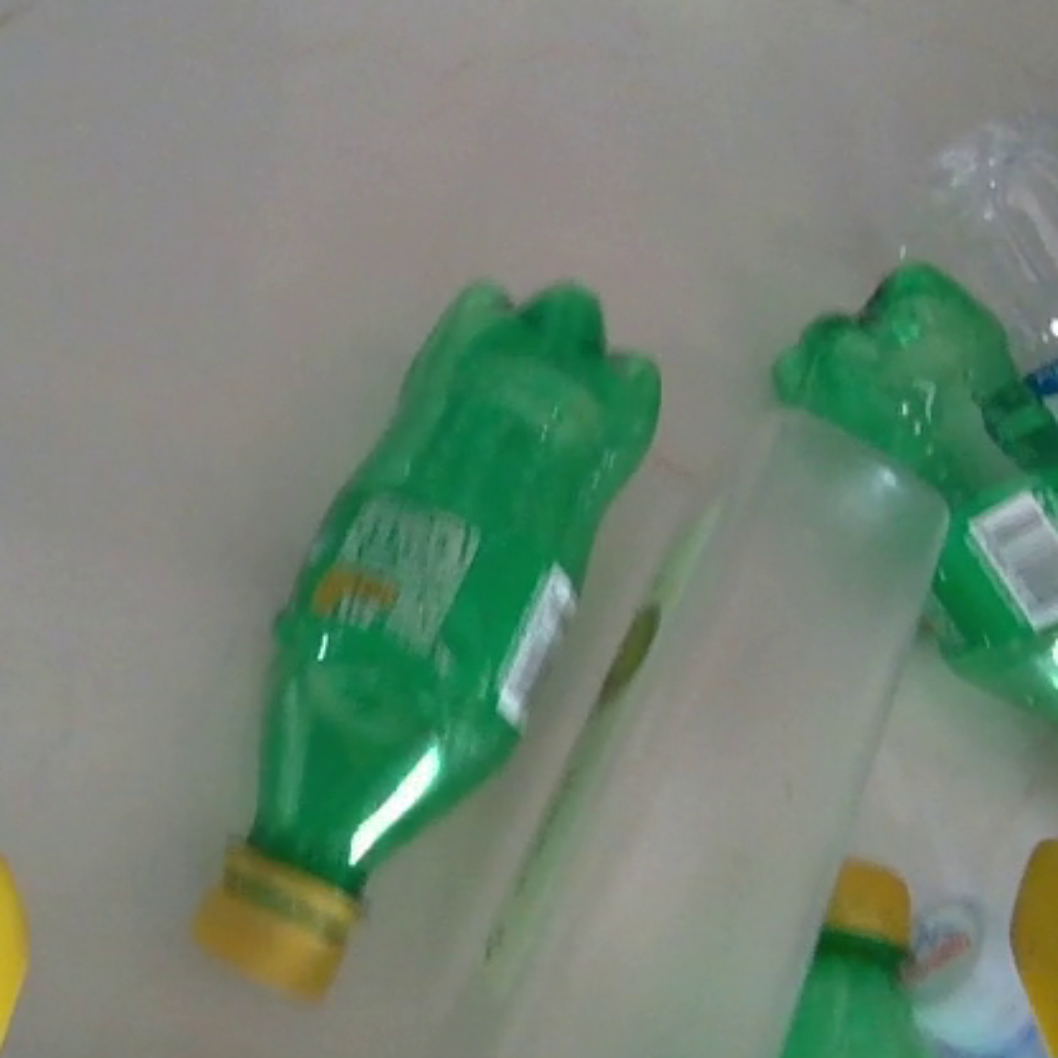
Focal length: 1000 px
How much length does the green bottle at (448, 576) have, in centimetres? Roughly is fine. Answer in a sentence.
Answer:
Lengthwise, the green bottle at (448, 576) comes in at around 16 centimetres.
